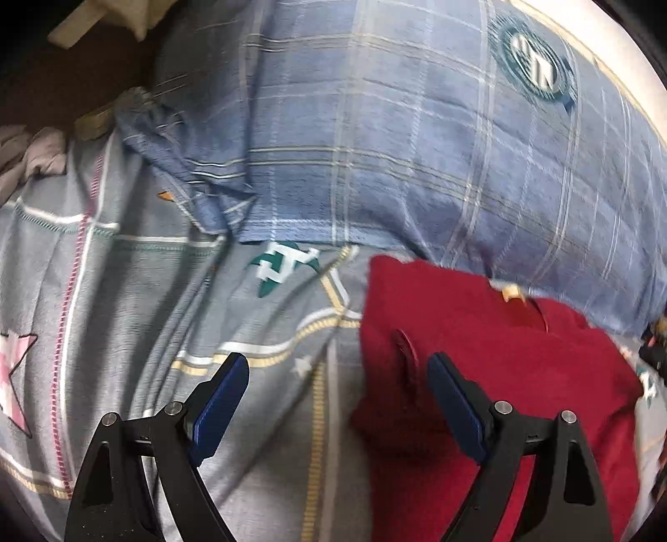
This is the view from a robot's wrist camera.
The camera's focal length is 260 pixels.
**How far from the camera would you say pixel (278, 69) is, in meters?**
about 0.230 meters

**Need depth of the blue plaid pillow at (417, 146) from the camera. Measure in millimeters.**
about 245 millimeters

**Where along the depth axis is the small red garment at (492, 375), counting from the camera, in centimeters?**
about 16.6 centimeters

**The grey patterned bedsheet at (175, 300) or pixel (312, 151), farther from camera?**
pixel (312, 151)

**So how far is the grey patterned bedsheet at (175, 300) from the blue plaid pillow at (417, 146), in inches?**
about 11.3 inches

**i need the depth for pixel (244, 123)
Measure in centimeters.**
about 23.7 centimeters

